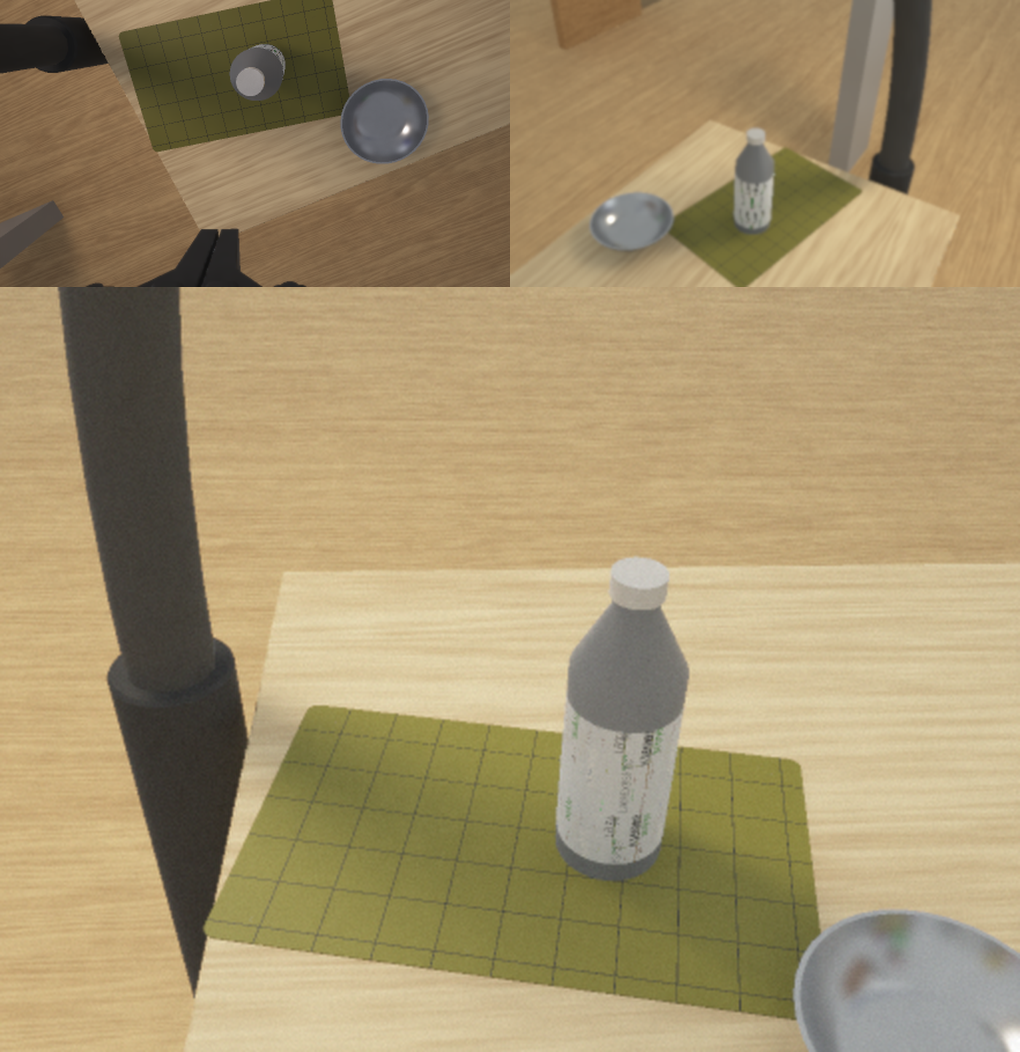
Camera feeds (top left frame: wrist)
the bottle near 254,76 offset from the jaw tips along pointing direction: 27 centimetres
